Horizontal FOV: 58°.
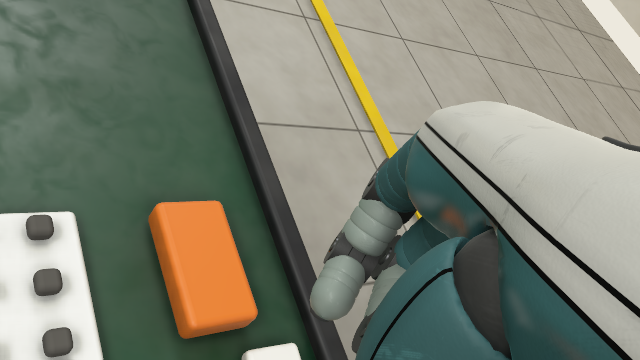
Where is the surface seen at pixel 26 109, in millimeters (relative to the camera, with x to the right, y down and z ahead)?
(-199, -48, 394)

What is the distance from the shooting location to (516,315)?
0.245 feet

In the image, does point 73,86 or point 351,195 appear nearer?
point 73,86

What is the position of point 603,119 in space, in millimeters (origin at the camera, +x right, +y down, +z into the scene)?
(1813, -387, 3715)

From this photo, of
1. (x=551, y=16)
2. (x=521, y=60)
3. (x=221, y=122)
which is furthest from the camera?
(x=551, y=16)

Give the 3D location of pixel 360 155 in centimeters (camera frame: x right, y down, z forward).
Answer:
(14.7, -8.9, 210.4)

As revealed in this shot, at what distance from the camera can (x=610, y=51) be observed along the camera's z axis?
4733 millimetres

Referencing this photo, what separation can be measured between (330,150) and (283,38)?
54.1 cm

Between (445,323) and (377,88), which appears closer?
(445,323)

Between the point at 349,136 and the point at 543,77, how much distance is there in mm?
1964

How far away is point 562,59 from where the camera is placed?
395.8cm

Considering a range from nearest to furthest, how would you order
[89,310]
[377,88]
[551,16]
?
[89,310] → [377,88] → [551,16]

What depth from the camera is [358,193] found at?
197.6 centimetres

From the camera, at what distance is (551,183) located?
0.08 meters

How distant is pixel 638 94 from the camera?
4.46 metres

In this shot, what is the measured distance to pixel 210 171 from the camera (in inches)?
17.75

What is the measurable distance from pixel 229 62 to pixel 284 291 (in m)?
0.21

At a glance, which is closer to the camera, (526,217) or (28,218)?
(526,217)

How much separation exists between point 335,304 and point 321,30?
237.9 centimetres

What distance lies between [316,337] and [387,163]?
258mm

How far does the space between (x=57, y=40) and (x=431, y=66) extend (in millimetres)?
2533

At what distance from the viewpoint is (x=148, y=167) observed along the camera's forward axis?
42.1 centimetres

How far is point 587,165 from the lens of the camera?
80 mm
